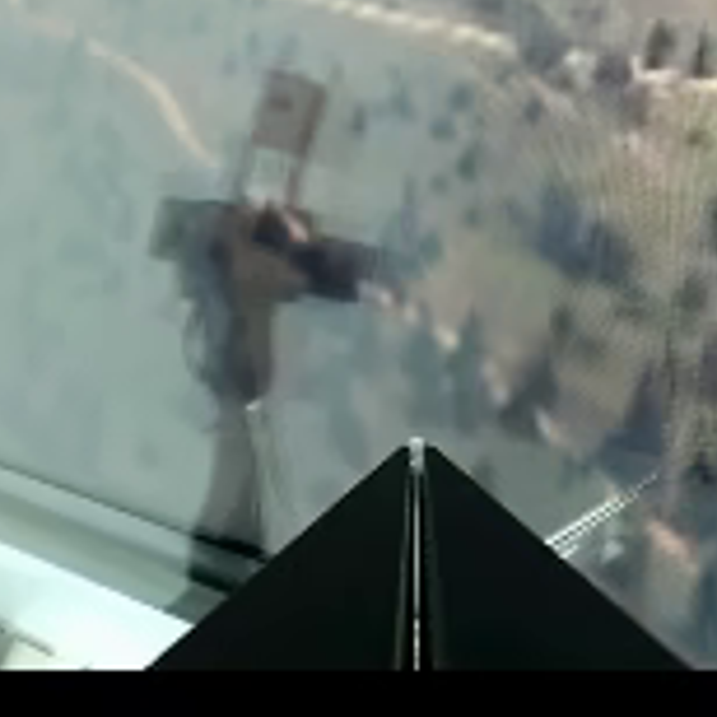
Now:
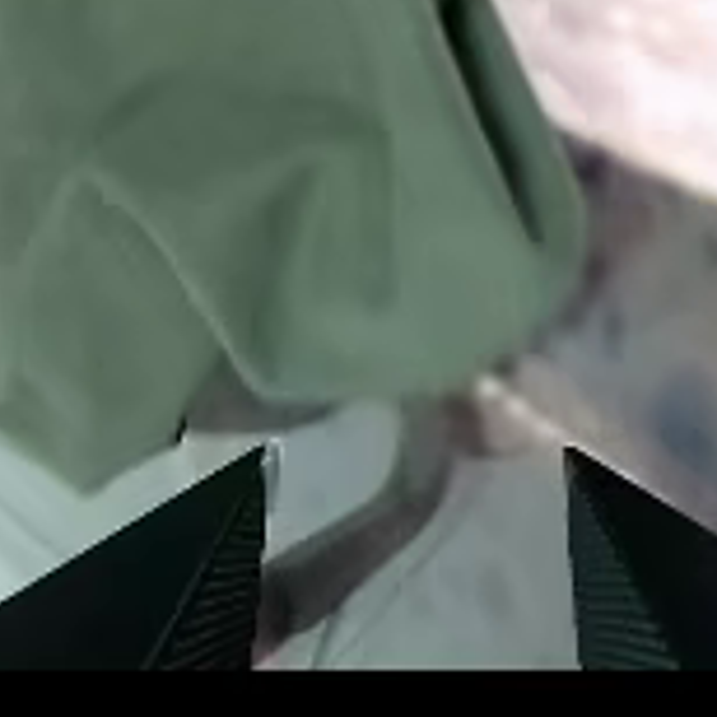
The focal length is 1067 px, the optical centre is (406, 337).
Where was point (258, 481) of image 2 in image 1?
on the gripper
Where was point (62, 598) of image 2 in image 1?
on the gripper
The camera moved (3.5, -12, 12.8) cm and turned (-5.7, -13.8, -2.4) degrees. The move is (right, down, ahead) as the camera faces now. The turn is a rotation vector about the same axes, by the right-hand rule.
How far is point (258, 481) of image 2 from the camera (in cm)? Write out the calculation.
In image 1: it moves with the camera, so can't triangulate
Depth by eye ≈ 18.3 cm
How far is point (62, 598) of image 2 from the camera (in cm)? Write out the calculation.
In image 1: it moves with the camera, so can't triangulate
Depth by eye ≈ 13.5 cm
